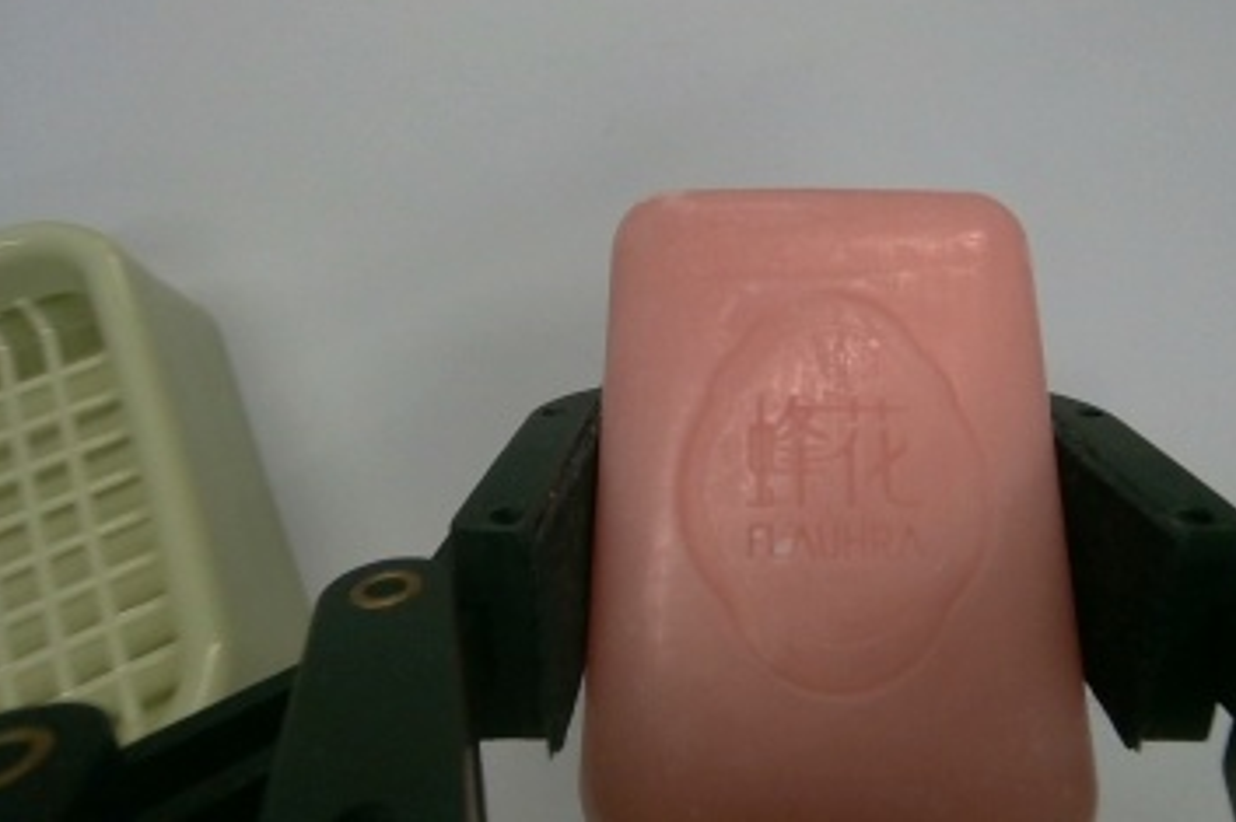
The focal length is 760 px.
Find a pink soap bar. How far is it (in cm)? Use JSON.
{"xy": [838, 673], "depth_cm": 7.3}
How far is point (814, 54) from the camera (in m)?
0.230
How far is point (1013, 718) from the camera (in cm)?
7.3
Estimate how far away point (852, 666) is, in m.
0.073
